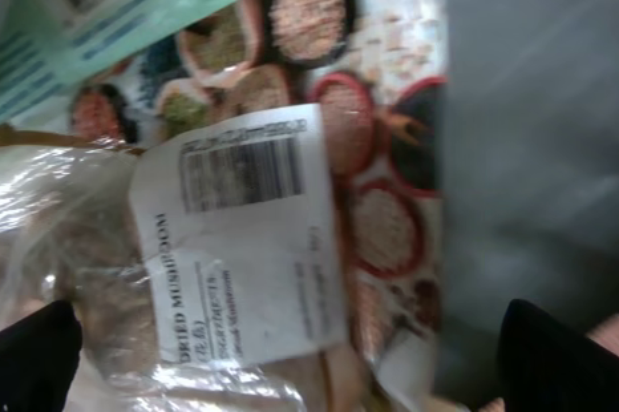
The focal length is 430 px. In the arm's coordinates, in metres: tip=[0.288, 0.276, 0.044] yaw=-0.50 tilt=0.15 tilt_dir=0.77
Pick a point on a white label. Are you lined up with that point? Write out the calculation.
White label: pixel (239, 239)
Spot straight below the gripper: (261, 327)
Gap right in the picture: about -0.005 m
Gap up in the picture: about 0.019 m
Picture right, in the arm's axes = (cos(yaw), sin(yaw)) = (cos(-0.50), sin(-0.50)) = (0.878, -0.479)
Picture up, in the arm's axes = (-sin(yaw), cos(yaw)) = (0.479, 0.878)
Move = gap right * picture right + gap up * picture up = -0.005 * (0.878, -0.479) + 0.019 * (0.479, 0.878) = (0.005, 0.019) m
Target = tip + move = (0.288, 0.276) + (0.005, 0.019) = (0.293, 0.295) m
Length of the move = sqrt(0.005^2 + 0.019^2) = 0.01965 m
Lined up (within 0.02 m)? 0.01965 < 0.02, so yes
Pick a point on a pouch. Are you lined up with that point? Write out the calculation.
Pouch: pixel (384, 133)
Spot straight below the gripper: (261, 327)
Gap right in the picture: about 0.025 m
Gap up in the picture: about 0.041 m
Picture right, in the arm's axes = (cos(yaw), sin(yaw)) = (cos(-0.50), sin(-0.50)) = (0.878, -0.479)
Picture up, in the arm's axes = (-sin(yaw), cos(yaw)) = (0.479, 0.878)
Move = gap right * picture right + gap up * picture up = 0.025 * (0.878, -0.479) + 0.041 * (0.479, 0.878) = (0.042, 0.024) m
Target = tip + move = (0.288, 0.276) + (0.042, 0.024) = (0.330, 0.300) m
Length of the move = sqrt(0.042^2 + 0.024^2) = 0.048 m
Lined up (within 0.02 m)? 0.048 >= 0.02, so no
